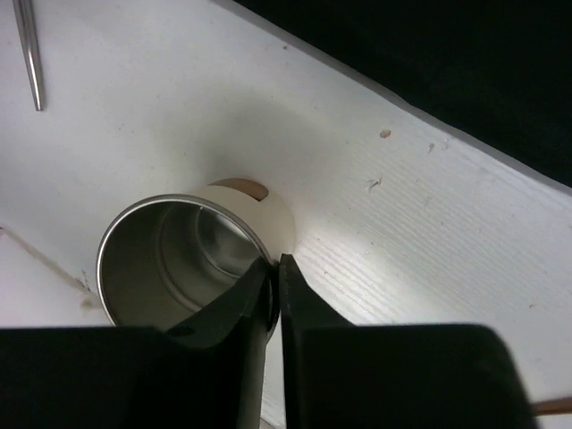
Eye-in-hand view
How far does the camera sit from the spot at pixel (417, 223) in millimeters? Tell me briefly.
Answer: It's roughly 193 mm from the lens.
what's the gap in depth from the spot at pixel (525, 113) to the spot at pixel (331, 288)
[millimeters] Tell me briefly.
Answer: Around 54 mm deeper.
The spot at pixel (357, 372) — depth in millimeters? Tell me briefly.
Answer: Approximately 31 mm.
